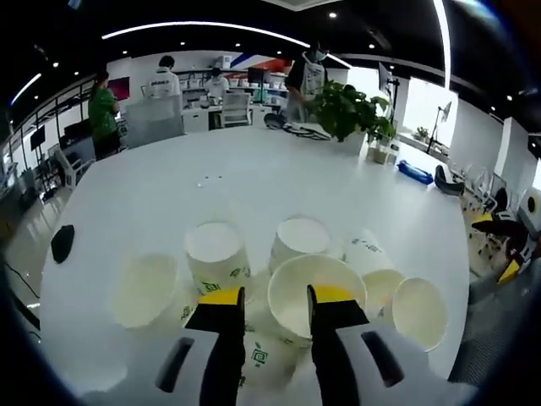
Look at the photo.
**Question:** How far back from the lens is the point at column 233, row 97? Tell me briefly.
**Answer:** Roughly 2.42 m from the viewpoint.

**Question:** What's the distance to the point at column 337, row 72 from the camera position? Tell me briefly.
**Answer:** 4.65 m, roughly.

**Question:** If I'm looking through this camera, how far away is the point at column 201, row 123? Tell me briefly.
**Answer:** That's 2.29 m.

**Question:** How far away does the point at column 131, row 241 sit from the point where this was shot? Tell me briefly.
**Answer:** Somewhere near 0.23 m.

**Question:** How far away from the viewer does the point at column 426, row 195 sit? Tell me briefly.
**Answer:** Its depth is about 0.46 m.

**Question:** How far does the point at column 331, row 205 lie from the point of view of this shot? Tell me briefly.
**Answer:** About 0.36 m from the camera.

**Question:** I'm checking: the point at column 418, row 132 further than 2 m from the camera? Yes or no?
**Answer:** Yes.

